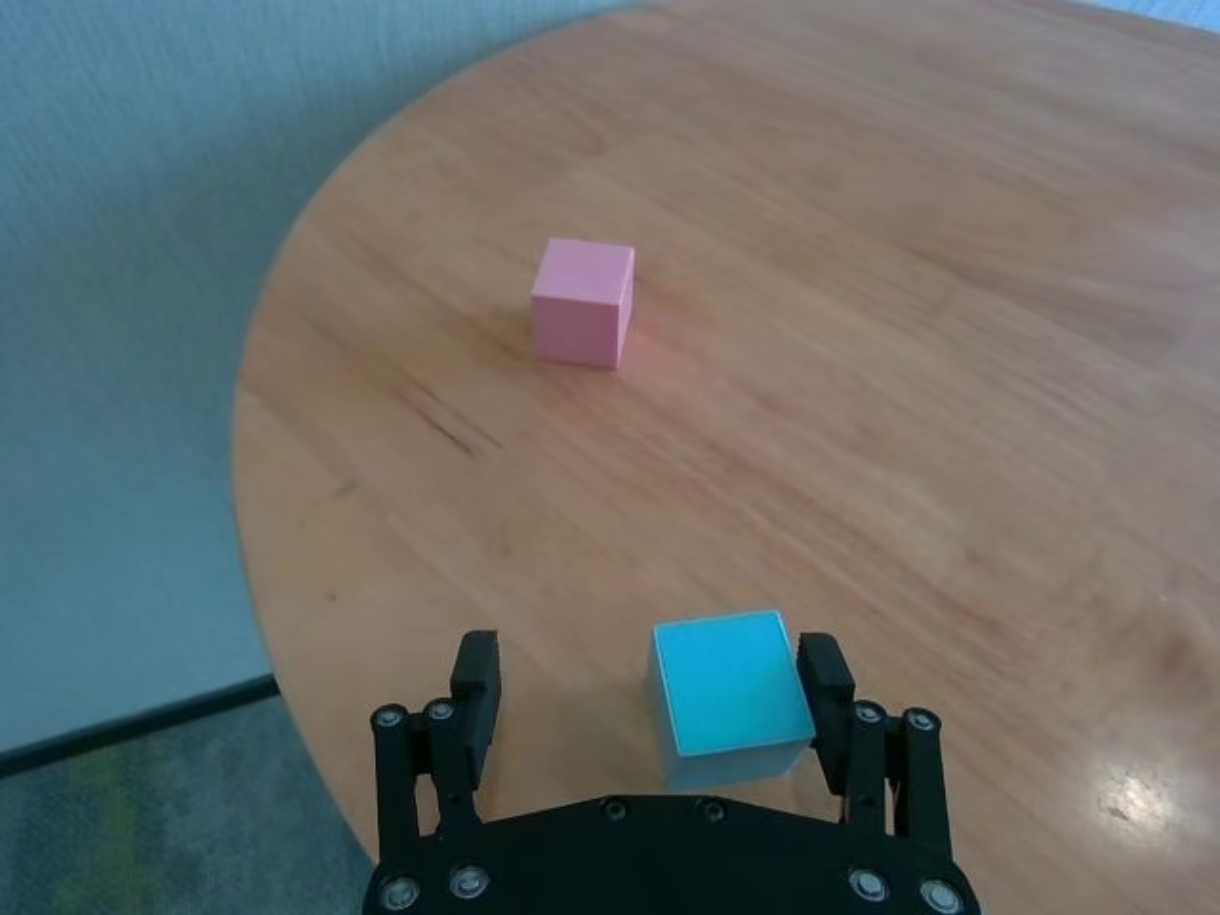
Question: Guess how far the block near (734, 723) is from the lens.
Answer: approximately 15.5 cm

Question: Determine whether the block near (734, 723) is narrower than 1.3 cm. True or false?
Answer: false

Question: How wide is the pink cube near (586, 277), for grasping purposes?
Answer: approximately 3.2 cm

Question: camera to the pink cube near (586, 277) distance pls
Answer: approximately 24.8 cm

